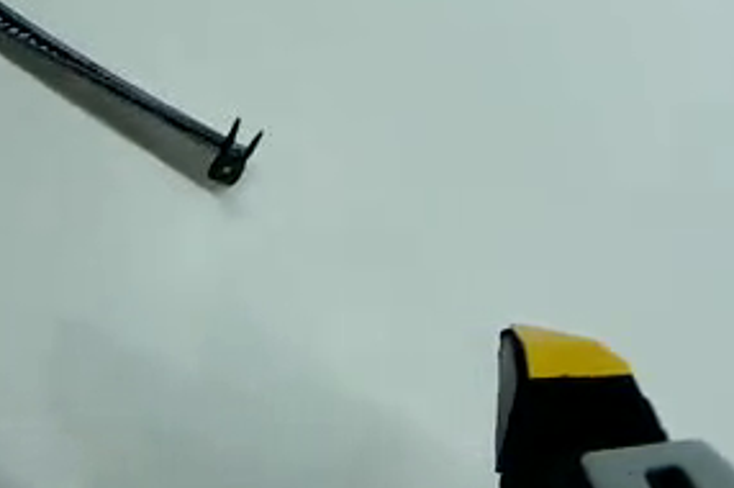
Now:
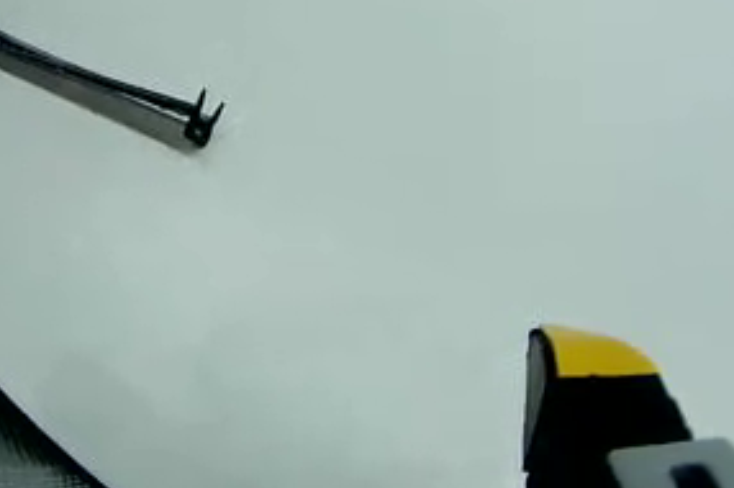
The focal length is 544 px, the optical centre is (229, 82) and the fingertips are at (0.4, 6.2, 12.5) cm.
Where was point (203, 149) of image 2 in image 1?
[231, 187]
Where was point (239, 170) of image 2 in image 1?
[271, 215]
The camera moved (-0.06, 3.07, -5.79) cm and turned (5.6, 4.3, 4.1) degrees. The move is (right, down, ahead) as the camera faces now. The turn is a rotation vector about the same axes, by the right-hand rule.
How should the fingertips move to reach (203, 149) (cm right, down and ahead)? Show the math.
In image 1: (231, 187)
Lens distortion: small
Corrected for the turn = (231, 187) rotated by (-5.6, -4.3, -4.1) degrees = (199, 245)
Parallax in y = 245 - 149 = 96 px
Pixels from centre = 245 - 82 = 163 px
Depth = (focal length × move down - pixels from centre × move ahead) / parallax = (544 × 3.07 - 163 × (-5.79)) / 96 = (1670.08 - (-943.77)) / 96 = 2613.85 / 96 = 27.2 cm
Right of the camera = (x - centre x) × depth / focal length = (203 - 229) × 27.2 / 544 = -1.3 cm
Down from the camera = (y - centre y) × depth / focal length = (149 - 82) × 27.2 / 544 = 3.3 cm
From the fingertips = (right, down, depth) - fingertips = (-1.3, 3.3, 27.2) - (0.4, 6.2, 12.5) = (-1.7, -2.9, 14.7) cm
Would the fingertips close on that exact spot? no
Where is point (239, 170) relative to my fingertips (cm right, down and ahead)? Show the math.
In image 1: (271, 215)
Lens distortion: small
Corrected for the turn = (271, 215) rotated by (-5.6, -4.3, -4.1) degrees = (242, 270)
Parallax in y = 270 - 170 = 100 px
Pixels from centre = 270 - 82 = 188 px
Depth = (focal length × move down - pixels from centre × move ahead) / parallax = (544 × 3.07 - 188 × (-5.79)) / 100 = (1670.08 - (-1088.52)) / 100 = 2758.6 / 100 = 27.6 cm
Right of the camera = (x - centre x) × depth / focal length = (239 - 229) × 27.6 / 544 = 0.5 cm
Down from the camera = (y - centre y) × depth / focal length = (170 - 82) × 27.6 / 544 = 4.5 cm
From the fingertips = (right, down, depth) - fingertips = (0.5, 4.5, 27.6) - (0.4, 6.2, 12.5) = (0.1, -1.7, 15.1) cm
Would the fingertips close on that exact spot? no
